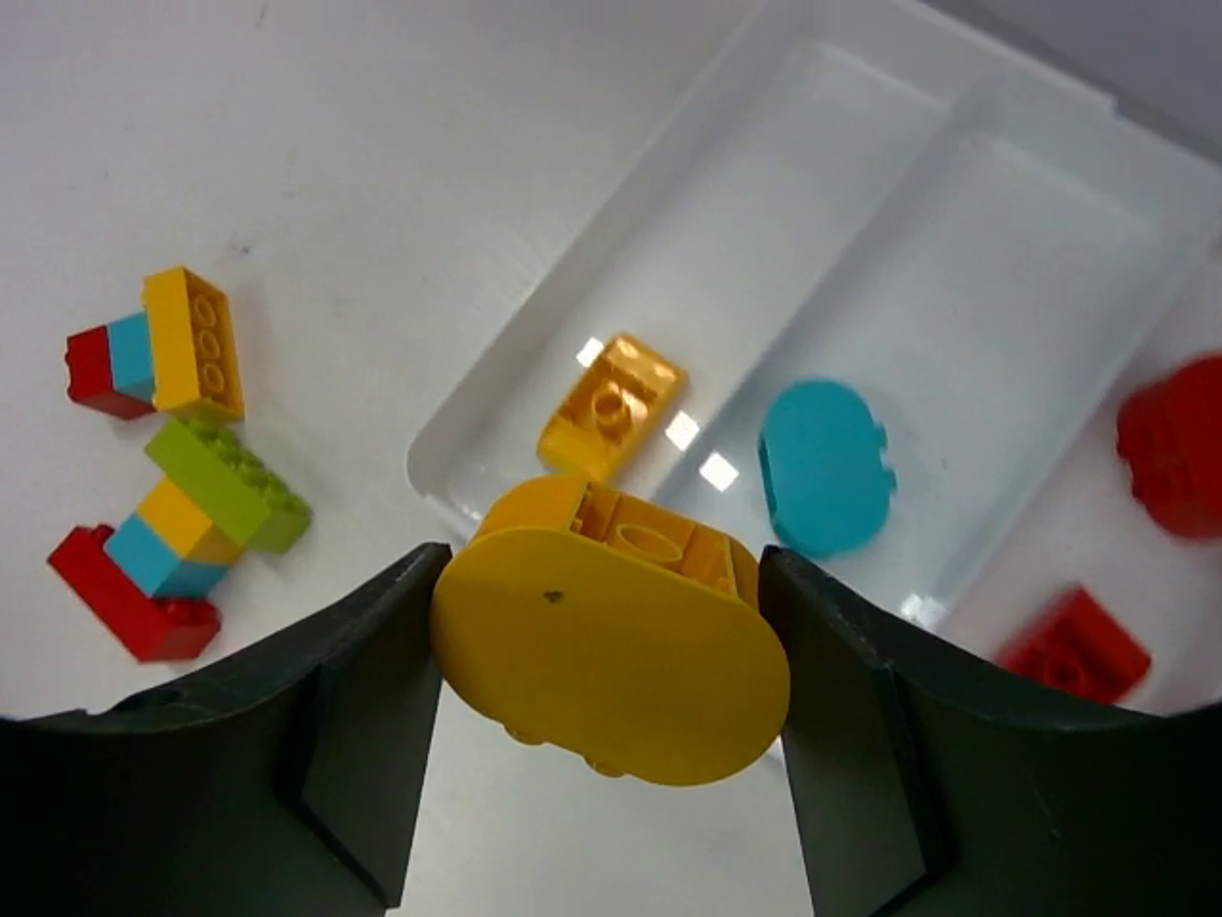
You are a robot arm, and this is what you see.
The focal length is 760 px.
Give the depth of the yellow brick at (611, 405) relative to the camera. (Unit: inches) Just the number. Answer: 11.5
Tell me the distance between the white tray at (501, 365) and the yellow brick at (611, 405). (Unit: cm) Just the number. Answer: 4.6
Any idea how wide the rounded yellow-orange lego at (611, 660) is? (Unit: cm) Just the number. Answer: 5.9
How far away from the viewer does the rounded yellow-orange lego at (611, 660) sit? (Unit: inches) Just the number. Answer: 4.8
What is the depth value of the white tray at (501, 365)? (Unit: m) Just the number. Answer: 0.296
